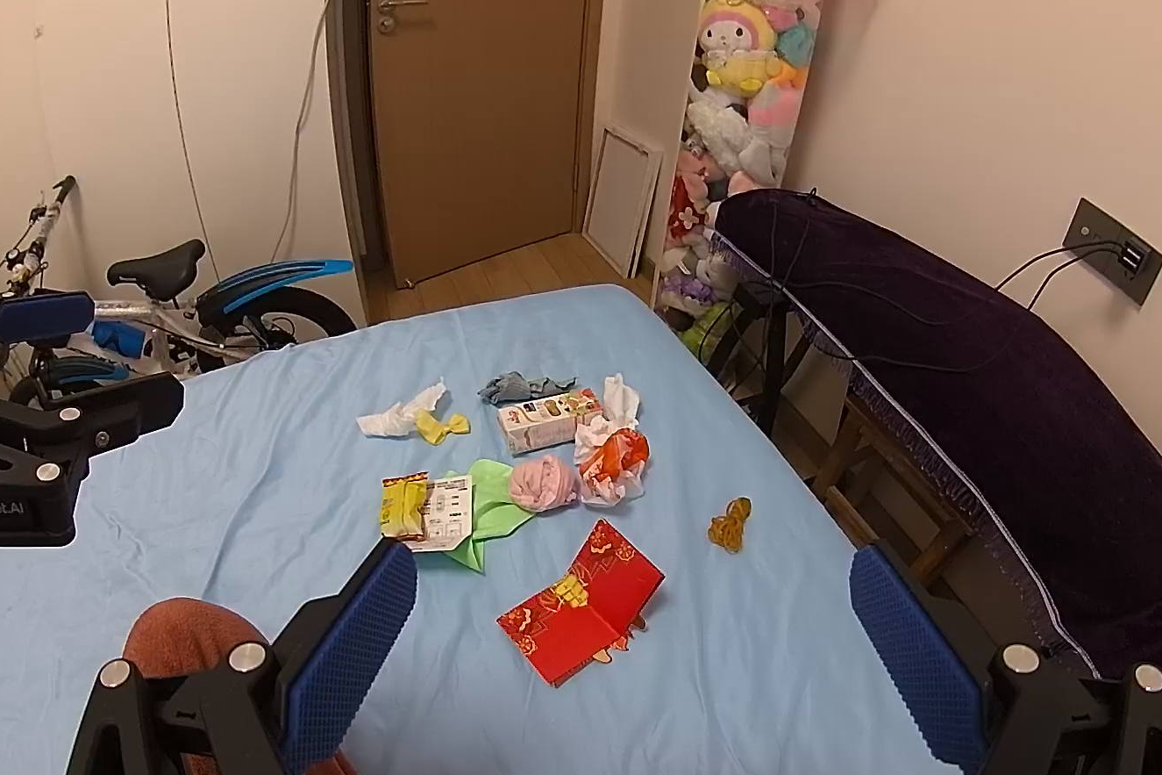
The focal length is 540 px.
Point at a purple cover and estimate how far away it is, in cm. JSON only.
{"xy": [1060, 541], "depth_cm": 48.7}
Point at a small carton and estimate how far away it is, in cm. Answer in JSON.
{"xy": [544, 422], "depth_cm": 63.2}
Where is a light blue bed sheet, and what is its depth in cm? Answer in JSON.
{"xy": [748, 728], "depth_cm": 42.0}
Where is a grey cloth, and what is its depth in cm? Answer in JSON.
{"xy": [504, 391], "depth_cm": 68.7}
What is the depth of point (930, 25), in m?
0.71
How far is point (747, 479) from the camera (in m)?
0.65
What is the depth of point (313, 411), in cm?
65.1
